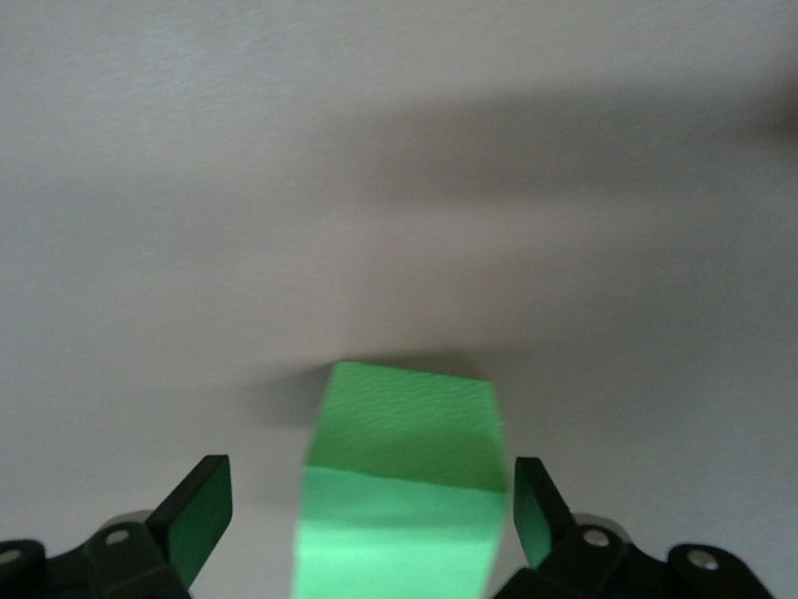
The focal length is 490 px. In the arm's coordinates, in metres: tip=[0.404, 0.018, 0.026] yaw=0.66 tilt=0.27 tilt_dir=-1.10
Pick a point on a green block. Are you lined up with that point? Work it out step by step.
Green block: pixel (402, 493)
Going straight down, the gripper lands at: (372, 487)
Offset right in the picture ~ 0.012 m
Offset up in the picture ~ 0.020 m
Picture right, in the arm's axes = (cos(yaw), sin(yaw)) = (cos(0.66), sin(0.66)) = (0.790, 0.613)
Picture up, in the arm's axes = (-sin(yaw), cos(yaw)) = (-0.613, 0.790)
Move = offset right * picture right + offset up * picture up = 0.012 * (0.790, 0.613) + 0.020 * (-0.613, 0.790) = (-0.003, 0.023) m
Target = tip + move = (0.404, 0.018) + (-0.003, 0.023) = (0.401, 0.041) m
Length of the move = sqrt((-0.003)**2 + 0.023**2) = 0.023 m
Lined up (within 0.02 m)? 0.023 >= 0.02, so no
